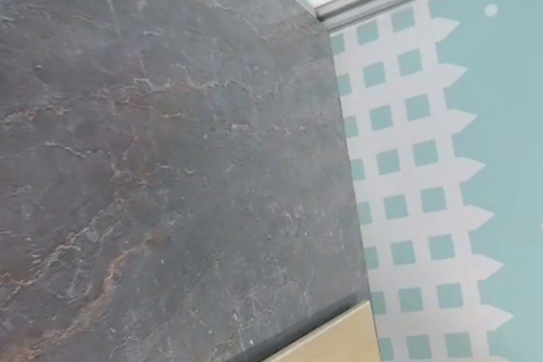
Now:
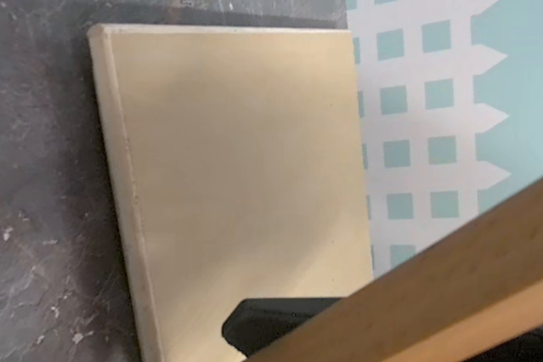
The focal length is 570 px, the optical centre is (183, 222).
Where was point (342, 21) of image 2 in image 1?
[362, 287]
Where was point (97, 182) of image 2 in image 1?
out of view
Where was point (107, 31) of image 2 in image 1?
out of view
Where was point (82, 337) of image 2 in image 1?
out of view
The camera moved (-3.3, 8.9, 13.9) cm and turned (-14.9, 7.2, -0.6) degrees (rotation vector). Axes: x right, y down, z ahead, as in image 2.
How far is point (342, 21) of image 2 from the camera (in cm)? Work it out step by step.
Same point in image 1: (362, 287)
Lens distortion: small, but non-square pixels can throw off triangulation
Estimated depth ≈ 61.3 cm
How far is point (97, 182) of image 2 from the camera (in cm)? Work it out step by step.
Same point in image 1: out of view, so can't triangulate
Estimated depth ≈ 21.6 cm
